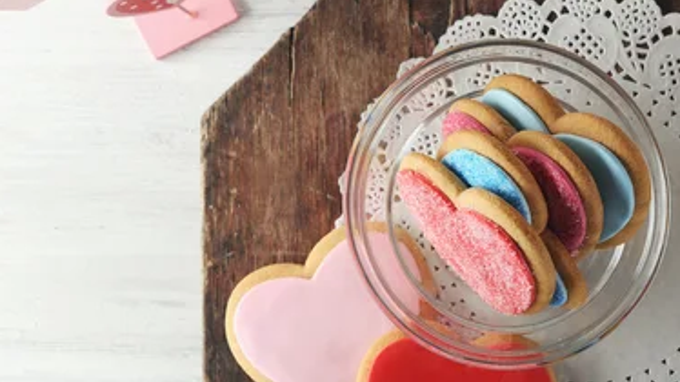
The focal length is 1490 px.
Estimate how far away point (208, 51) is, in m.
0.61
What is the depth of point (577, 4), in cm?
56.9
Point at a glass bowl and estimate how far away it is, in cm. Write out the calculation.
Position in the image: (446, 295)
Edges: (431, 59), (551, 361)
Apparent span = √((551 - 431)² + (361 - 59)²) = 325 px
Physical span ≈ 11.7 cm
Distance = focal length × physical span / apparent span = 1490 × 11.7 / 325 = 53.6 cm
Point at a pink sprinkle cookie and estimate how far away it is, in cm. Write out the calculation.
Position in the image: (482, 244)
Edges: (399, 173), (550, 301)
Apparent span = √((550 - 399)² + (301 - 173)²) = 198 px
Physical span ≈ 6.6 cm
Distance = focal length × physical span / apparent span = 1490 × 6.6 / 198 = 49.7 cm
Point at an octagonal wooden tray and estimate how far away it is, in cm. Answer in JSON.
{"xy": [302, 204], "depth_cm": 57.2}
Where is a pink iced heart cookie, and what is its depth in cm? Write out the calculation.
Position in the image: (317, 321)
Edges: (255, 381), (406, 235)
Apparent span = √((406 - 255)² + (381 - 235)²) = 210 px
Physical span ≈ 7.9 cm
Distance = focal length × physical span / apparent span = 1490 × 7.9 / 210 = 56.1 cm
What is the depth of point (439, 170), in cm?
49.9
